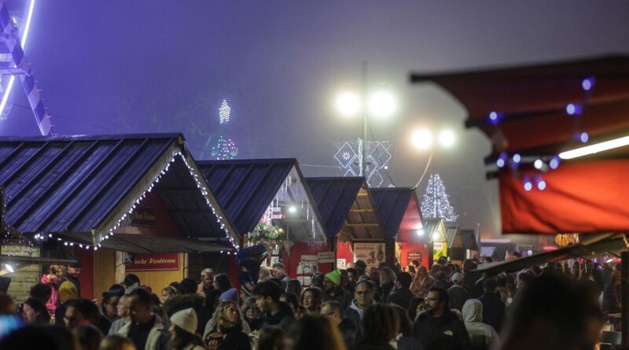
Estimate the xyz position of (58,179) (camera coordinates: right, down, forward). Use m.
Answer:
(-5.36, 0.10, 16.83)

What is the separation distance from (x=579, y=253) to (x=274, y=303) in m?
4.60

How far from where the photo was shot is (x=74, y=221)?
15023 millimetres

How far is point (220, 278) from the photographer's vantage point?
1301cm

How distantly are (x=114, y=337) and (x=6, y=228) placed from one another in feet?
24.5

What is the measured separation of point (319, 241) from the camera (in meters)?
26.5

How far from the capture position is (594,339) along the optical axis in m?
2.51

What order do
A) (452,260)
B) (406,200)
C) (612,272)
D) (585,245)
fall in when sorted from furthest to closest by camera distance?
(452,260) → (406,200) → (612,272) → (585,245)

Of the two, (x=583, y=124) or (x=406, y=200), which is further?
(x=406, y=200)

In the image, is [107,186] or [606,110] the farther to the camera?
[107,186]

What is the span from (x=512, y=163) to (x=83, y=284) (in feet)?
44.4

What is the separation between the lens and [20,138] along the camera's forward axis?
63.0 ft

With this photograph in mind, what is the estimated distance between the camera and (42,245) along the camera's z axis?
15133mm

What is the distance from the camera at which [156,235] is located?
1952 cm

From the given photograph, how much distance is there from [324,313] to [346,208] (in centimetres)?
1882

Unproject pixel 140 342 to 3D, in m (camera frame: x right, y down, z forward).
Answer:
(-1.81, 1.74, 8.35)

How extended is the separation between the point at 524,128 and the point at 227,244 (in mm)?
16233

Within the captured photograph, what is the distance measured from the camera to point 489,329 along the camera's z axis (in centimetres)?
1038

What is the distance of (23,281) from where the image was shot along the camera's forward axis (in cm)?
1539

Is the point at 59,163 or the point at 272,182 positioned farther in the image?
the point at 272,182

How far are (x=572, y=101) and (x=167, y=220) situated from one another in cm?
1641

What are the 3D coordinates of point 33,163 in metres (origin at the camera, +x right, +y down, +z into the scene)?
(-6.18, -0.24, 17.66)

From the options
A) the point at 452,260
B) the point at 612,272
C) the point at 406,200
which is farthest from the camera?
the point at 452,260
